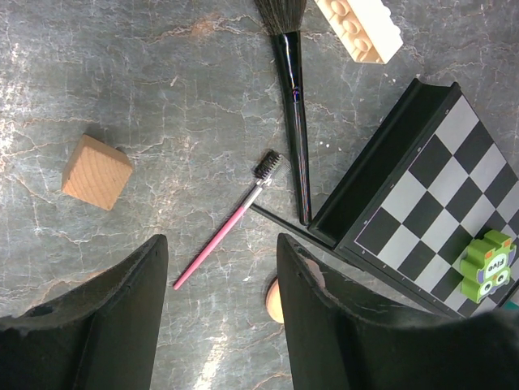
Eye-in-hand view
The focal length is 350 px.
Input: How far is the fingertip position from the wooden cube seen at (96, 172)?
Output: 9 cm
Input: if the hand moves 5 cm straight ahead, does it still fall short of the green toy block seen at (491, 252)
Yes or no?
Output: yes
Input: pointing line of jaws within 3 cm of the black long-handled brush seen at (287, 48)
Yes or no?
Output: no
Input: How far does the hand have to reach forward to get level with the black long-handled brush seen at (287, 48)?
Output: 14 cm
Input: Which way should the end effector shift to line up with the green toy block seen at (491, 252), left or right?
Output: right
